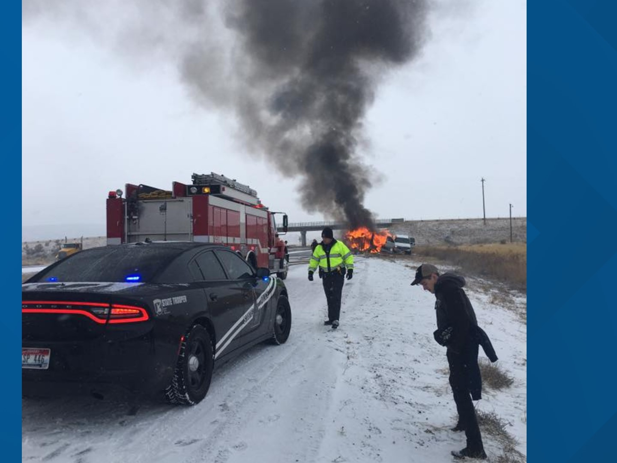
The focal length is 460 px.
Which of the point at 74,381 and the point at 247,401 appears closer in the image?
the point at 74,381

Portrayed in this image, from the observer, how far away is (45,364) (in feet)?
10.2

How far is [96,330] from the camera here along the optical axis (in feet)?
10.3

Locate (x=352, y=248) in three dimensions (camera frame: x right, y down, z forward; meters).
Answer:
(3.87, 1.49, 40.50)

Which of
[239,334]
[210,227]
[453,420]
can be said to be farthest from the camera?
[210,227]

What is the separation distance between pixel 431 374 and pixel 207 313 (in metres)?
2.55

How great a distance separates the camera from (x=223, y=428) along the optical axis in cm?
339

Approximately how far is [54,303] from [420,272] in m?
2.66

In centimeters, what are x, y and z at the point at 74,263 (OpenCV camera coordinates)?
(-231, 31, 434)

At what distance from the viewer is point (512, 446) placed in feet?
11.2

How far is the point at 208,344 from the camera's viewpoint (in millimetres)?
4030

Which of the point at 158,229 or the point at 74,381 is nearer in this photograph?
the point at 74,381

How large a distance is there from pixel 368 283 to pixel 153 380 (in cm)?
1147

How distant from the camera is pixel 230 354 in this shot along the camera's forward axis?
15.0ft

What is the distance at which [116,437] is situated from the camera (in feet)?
10.5

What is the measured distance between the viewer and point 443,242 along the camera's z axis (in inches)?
3059

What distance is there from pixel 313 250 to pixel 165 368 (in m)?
4.50

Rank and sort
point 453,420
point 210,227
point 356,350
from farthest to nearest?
point 210,227 > point 356,350 > point 453,420

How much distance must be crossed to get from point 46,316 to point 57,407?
1091 millimetres

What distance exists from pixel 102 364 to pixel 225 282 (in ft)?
5.61

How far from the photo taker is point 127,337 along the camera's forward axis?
3.19 meters

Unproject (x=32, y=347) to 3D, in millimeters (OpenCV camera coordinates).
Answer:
(-1979, 833, 3139)
